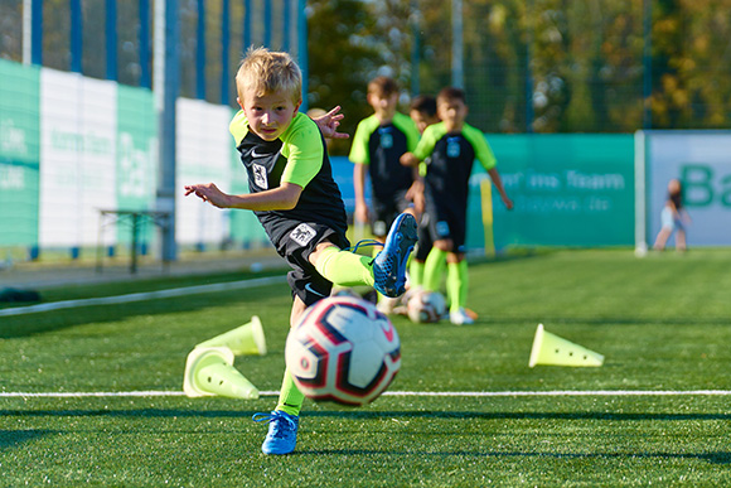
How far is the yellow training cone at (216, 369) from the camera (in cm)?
1059.4
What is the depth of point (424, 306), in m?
17.656
